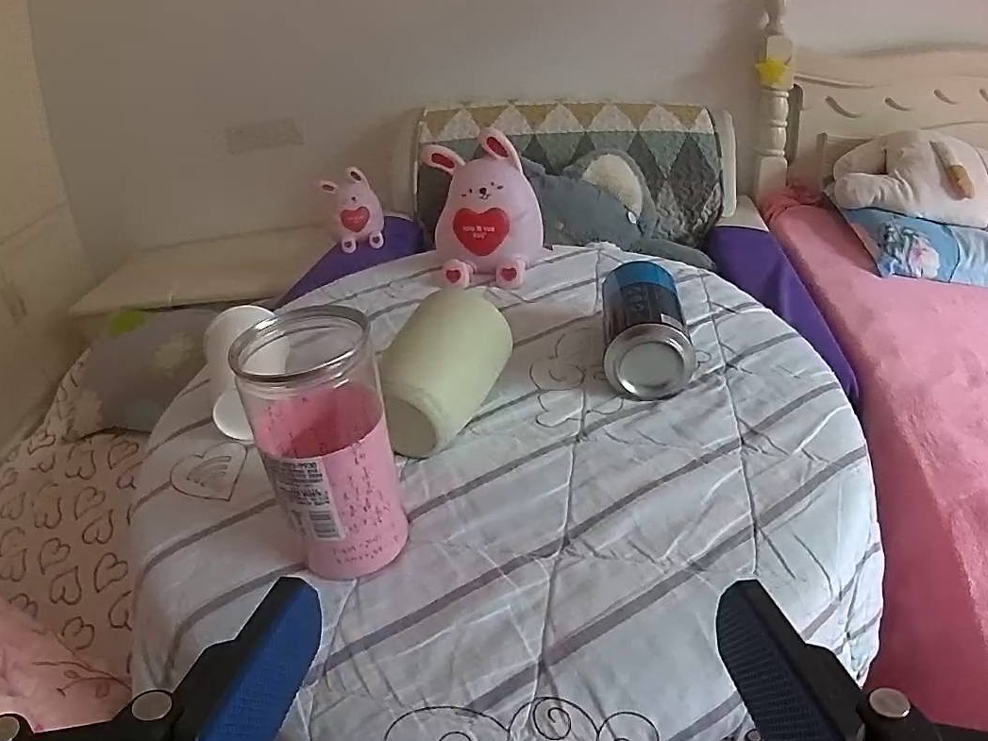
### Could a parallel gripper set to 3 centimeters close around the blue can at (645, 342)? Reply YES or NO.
NO.

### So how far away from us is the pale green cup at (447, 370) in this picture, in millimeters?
Roughly 365 millimeters.

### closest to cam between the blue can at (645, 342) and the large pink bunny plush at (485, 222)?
the blue can

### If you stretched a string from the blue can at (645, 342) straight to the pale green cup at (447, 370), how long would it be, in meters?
About 0.134 meters, straight-line.

